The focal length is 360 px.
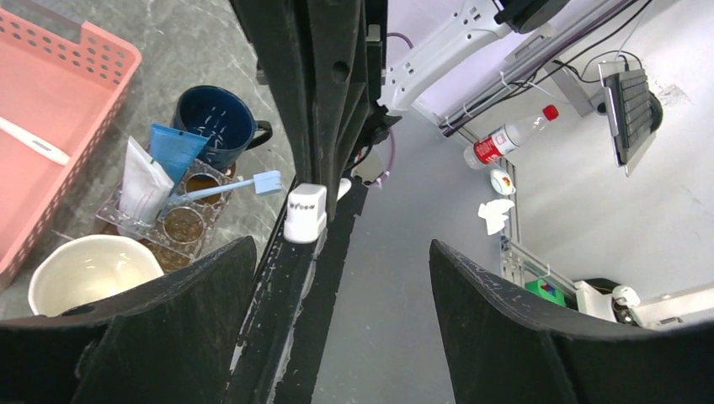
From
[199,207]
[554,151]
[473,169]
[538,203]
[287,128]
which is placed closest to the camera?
[287,128]

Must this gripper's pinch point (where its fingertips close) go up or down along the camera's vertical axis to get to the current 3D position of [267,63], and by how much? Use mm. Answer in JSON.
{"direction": "up", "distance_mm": 81}

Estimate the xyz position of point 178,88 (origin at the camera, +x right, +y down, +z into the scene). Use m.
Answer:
(-0.262, -0.171, 0.534)

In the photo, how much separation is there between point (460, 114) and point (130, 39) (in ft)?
2.242

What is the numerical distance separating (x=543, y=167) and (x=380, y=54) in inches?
41.76

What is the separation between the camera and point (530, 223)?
1.307 m

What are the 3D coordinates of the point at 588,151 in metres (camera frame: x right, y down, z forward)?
(0.662, -0.152, 1.029)

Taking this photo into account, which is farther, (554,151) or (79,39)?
(554,151)

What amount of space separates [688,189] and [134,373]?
60.52 inches

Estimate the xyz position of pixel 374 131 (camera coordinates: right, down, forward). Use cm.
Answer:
(2.8, -11.2, 56.1)

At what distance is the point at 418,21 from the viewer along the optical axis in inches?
29.78

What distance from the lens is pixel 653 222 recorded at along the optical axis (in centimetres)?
123.7

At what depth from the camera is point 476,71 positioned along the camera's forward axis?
0.815 metres

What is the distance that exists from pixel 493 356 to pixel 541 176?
1188 mm

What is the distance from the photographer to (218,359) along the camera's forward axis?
0.110 meters

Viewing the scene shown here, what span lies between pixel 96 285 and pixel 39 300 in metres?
0.065

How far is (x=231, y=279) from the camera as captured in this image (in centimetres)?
12.1

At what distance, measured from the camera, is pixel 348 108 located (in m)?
0.190

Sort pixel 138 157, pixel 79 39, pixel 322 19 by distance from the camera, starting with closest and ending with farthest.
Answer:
pixel 322 19, pixel 138 157, pixel 79 39

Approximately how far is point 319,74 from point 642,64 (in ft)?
3.423

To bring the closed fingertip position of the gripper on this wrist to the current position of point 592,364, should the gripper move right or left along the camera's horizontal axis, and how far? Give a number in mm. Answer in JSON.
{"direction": "right", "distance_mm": 39}

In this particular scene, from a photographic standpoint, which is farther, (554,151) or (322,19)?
(554,151)

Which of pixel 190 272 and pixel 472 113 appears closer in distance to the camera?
pixel 190 272

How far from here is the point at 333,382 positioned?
48.2 centimetres

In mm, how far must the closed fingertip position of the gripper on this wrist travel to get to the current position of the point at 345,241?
441

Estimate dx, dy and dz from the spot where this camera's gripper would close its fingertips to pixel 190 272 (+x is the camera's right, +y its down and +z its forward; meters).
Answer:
(-0.041, 0.002, -0.046)

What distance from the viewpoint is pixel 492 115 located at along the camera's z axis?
921mm
